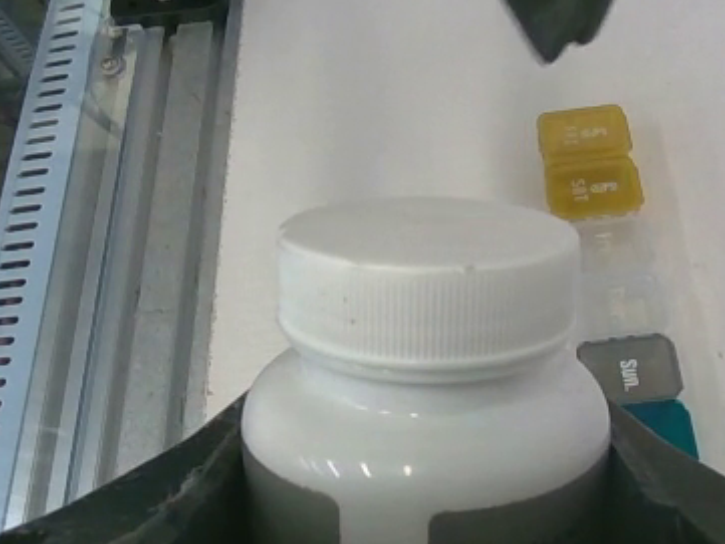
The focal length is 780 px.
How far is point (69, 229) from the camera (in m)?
0.409
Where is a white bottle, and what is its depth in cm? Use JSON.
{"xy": [428, 430], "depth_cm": 9.6}
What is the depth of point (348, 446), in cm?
9.7
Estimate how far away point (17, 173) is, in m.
0.431
